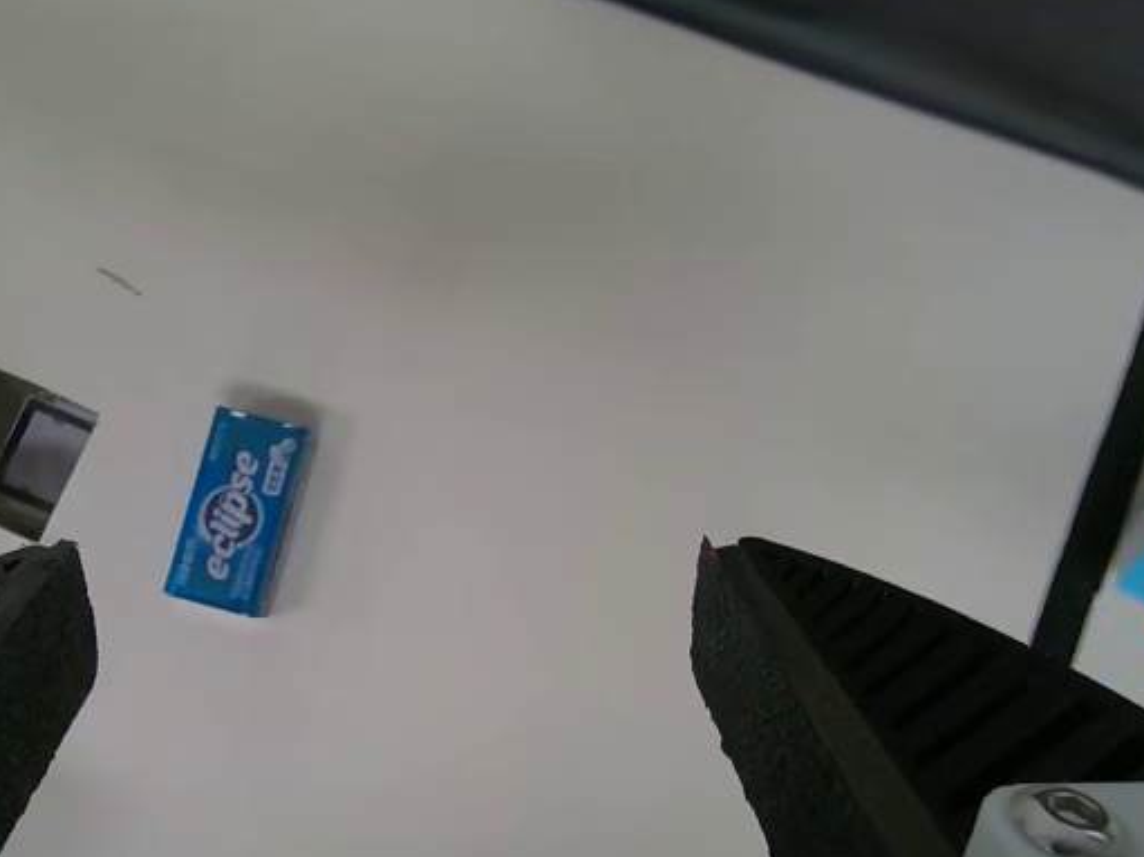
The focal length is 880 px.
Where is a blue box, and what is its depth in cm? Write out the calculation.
Pixel: (238, 511)
Endpoints: (214, 605), (261, 417)
Size in the image = √((261 − 214)² + (605 − 417)²) = 194 px
True size ≈ 7.6 cm
Depth = focal length × true size ÷ size in the image = 880 × 7.6 ÷ 194 = 34.5 cm
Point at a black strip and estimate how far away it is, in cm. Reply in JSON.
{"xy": [1113, 477], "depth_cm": 35.5}
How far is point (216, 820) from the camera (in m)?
0.35
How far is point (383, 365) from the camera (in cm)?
37.2
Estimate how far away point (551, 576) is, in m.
0.36
